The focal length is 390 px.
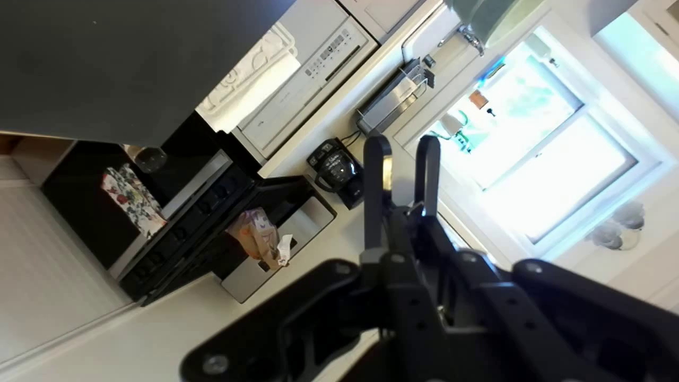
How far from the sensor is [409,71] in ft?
5.634

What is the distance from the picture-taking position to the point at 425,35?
5.188 feet

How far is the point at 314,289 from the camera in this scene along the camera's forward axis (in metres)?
0.108

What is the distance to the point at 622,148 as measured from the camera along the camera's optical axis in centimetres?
196.7

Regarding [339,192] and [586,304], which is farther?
[339,192]

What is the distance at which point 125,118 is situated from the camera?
31.4 centimetres

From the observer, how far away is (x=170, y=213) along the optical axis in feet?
5.305

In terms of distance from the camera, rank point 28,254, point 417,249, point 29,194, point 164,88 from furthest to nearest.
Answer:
point 29,194, point 28,254, point 164,88, point 417,249

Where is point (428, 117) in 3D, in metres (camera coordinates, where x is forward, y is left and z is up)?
(2.067, -0.460, 0.406)

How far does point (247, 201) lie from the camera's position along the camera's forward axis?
1.624 m

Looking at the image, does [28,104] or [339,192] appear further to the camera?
[339,192]

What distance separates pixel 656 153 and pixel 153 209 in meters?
2.324

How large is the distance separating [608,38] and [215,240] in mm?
1973

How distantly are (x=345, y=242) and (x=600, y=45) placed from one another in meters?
1.607

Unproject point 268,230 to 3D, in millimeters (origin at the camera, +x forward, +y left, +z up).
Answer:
(1795, 343, -170)

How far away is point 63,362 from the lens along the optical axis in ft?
4.575

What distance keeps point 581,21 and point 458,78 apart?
583 mm

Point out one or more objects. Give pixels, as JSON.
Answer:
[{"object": "black clip", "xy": [377, 186]}]
